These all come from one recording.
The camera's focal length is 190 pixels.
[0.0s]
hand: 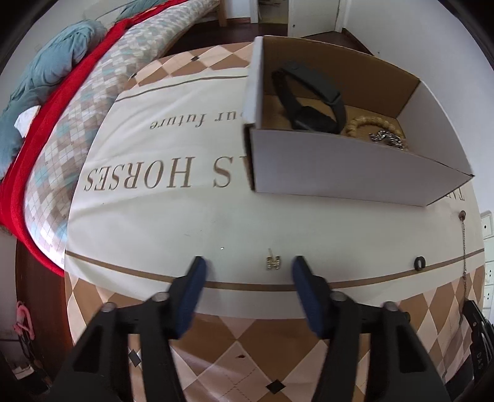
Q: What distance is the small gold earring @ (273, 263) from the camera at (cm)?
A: 12.7 centimetres.
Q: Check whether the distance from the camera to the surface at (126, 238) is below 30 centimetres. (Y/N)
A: Y.
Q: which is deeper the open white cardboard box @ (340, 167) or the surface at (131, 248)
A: The surface at (131, 248).
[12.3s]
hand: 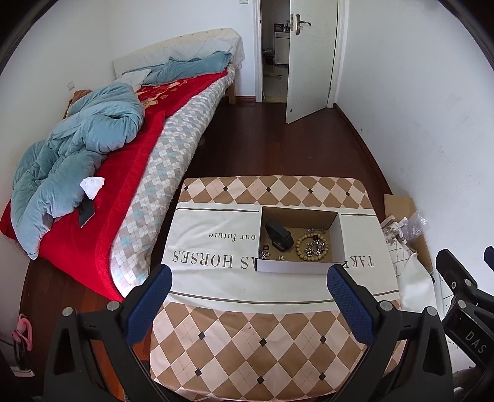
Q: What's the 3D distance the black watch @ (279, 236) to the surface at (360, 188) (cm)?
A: 34.5 centimetres.
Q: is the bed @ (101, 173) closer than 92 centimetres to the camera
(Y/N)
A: Y.
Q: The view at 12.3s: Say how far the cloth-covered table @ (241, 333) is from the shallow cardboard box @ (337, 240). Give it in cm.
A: 28.1 centimetres.
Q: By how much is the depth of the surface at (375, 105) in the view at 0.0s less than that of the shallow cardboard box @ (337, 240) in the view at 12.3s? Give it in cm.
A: 21.9 centimetres.
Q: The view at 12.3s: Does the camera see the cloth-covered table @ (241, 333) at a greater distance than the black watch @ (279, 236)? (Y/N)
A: N.
